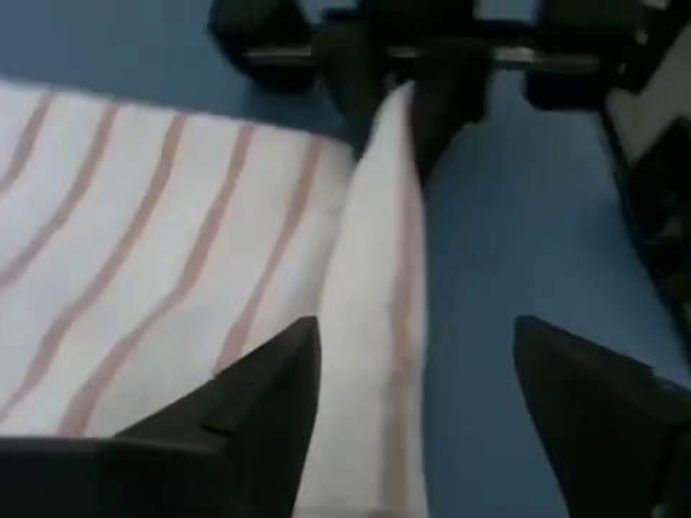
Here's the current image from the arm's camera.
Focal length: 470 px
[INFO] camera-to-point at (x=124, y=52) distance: 279 millimeters
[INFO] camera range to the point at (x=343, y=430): 156 millimeters
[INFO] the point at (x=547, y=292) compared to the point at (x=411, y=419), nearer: the point at (x=411, y=419)
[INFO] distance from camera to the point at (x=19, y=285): 188 millimeters
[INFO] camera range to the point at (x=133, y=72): 269 millimeters
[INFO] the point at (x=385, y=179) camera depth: 206 millimeters
